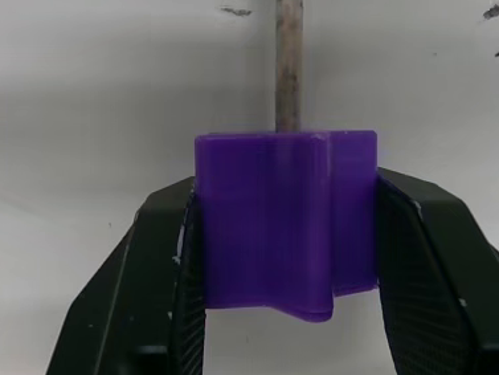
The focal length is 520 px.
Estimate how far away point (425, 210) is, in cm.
7.4
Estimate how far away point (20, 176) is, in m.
0.102
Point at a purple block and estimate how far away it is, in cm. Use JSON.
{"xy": [286, 198], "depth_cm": 8.2}
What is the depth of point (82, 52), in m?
0.104
